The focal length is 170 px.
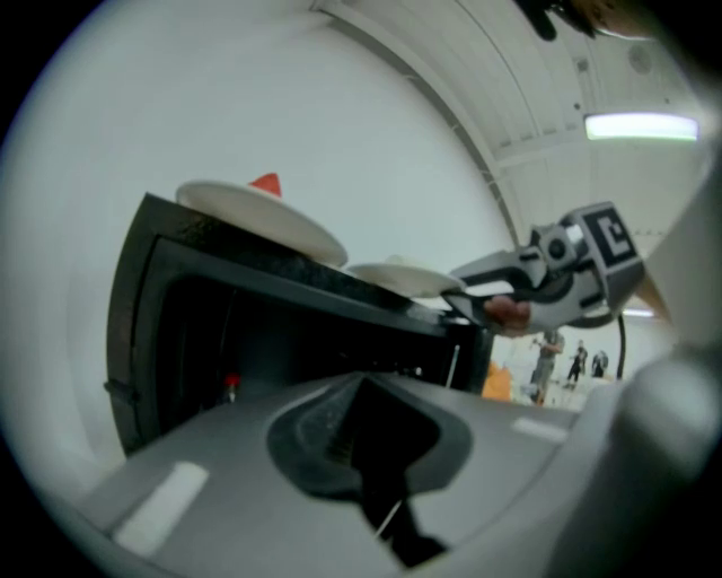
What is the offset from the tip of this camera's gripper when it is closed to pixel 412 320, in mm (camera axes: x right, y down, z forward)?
(44, -21, 64)

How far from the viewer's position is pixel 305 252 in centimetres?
10.5

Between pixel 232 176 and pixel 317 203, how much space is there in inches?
9.48

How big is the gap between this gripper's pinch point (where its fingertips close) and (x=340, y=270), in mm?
72

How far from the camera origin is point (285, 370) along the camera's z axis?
1.220 ft

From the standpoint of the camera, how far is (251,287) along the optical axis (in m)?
0.085

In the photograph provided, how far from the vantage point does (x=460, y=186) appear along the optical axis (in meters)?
1.037

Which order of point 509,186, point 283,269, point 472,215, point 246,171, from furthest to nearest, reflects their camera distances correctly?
point 509,186 → point 472,215 → point 246,171 → point 283,269

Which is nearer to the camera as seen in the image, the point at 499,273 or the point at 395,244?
the point at 499,273

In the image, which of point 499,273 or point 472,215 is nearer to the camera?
point 499,273

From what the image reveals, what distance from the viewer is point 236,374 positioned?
11.37 inches

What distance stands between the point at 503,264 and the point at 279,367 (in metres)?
0.455

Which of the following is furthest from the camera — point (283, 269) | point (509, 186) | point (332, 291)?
point (509, 186)

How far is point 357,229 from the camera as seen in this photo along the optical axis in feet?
1.772

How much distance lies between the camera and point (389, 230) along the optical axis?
24.50 inches

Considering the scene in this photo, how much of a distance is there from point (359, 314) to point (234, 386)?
0.346m

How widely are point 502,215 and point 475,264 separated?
2659 millimetres

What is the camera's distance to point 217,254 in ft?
0.241

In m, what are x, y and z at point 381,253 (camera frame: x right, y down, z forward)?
(0.070, -0.128, 0.603)

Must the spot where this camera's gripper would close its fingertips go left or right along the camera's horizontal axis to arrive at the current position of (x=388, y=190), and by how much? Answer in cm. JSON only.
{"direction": "right", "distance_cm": 9.6}

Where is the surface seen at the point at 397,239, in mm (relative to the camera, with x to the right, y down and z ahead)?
(138, -194, 649)

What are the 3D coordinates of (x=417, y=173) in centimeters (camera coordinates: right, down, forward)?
(27.9, -58.3, 73.9)

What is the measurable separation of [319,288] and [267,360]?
0.347 metres

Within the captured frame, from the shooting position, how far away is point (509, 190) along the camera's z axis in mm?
1462

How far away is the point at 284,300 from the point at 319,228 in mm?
52

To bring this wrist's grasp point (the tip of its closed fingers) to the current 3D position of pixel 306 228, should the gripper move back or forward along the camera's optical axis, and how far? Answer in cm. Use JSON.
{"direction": "back", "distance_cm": 2.3}

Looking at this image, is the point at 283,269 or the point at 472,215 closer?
the point at 283,269
